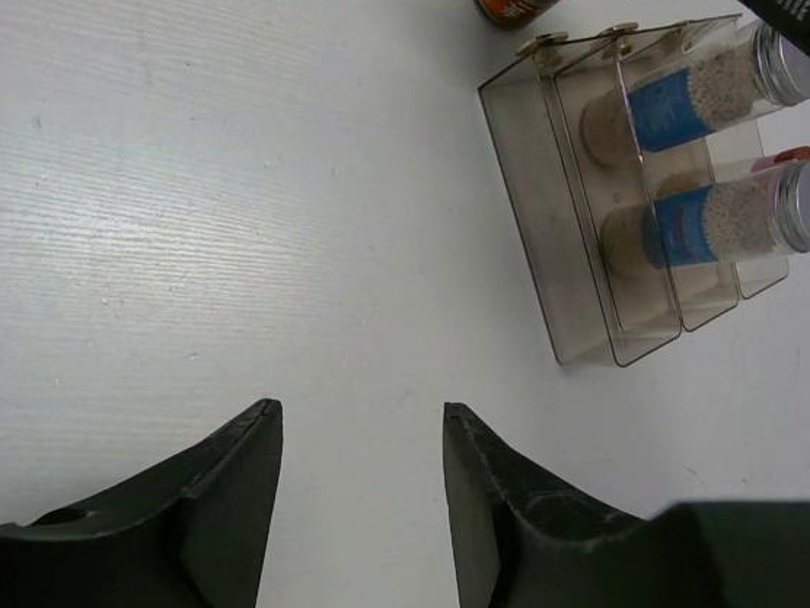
end effector advance needed to reach the jar @ x=778, y=209 = 0.216 meters
the jar @ x=778, y=209 lateral displacement from the fingertips = 0.256 meters to the right
